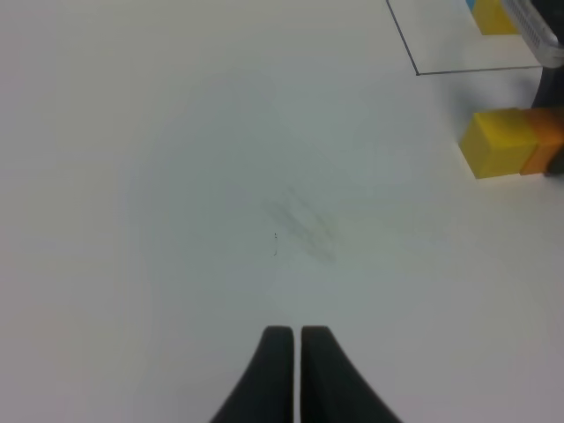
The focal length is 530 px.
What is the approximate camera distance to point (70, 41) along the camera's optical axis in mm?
467

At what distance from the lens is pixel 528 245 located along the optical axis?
369 millimetres

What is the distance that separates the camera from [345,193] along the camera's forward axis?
0.39 m

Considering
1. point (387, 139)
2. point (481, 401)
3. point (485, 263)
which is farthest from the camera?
point (387, 139)

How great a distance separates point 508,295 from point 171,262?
0.713ft

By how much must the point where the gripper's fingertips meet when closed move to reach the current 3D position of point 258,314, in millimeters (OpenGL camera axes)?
(-21, -31, -204)

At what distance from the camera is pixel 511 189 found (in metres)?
0.40

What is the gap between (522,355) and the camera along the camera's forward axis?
12.71 inches

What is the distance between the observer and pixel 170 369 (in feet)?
1.01

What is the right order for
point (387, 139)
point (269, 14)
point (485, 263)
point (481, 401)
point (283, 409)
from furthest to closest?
point (269, 14), point (387, 139), point (485, 263), point (481, 401), point (283, 409)

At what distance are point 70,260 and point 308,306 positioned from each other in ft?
0.51

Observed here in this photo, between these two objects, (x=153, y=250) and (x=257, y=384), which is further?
(x=153, y=250)

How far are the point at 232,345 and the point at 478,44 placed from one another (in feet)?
1.17

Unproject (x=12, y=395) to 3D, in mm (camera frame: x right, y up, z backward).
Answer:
(-150, -99, -294)

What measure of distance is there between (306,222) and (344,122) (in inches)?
4.05

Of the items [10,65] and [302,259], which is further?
[10,65]

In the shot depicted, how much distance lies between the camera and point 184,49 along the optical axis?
468mm

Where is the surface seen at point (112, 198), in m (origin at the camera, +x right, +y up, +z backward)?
(-0.121, 0.011, -0.373)

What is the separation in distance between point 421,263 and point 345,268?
5.1 cm

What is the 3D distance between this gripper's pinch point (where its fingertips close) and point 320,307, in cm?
21.2

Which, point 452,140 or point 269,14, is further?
point 269,14

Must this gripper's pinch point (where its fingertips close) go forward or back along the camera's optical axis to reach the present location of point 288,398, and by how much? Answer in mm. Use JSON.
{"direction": "back", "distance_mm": 37}

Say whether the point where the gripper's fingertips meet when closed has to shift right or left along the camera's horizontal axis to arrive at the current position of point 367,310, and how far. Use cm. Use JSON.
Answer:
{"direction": "right", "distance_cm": 4.7}

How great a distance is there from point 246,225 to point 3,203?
0.17 m

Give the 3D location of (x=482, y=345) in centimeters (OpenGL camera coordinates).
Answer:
(11.8, -7.8, -32.5)

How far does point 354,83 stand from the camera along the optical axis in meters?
0.45

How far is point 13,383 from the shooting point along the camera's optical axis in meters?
0.30
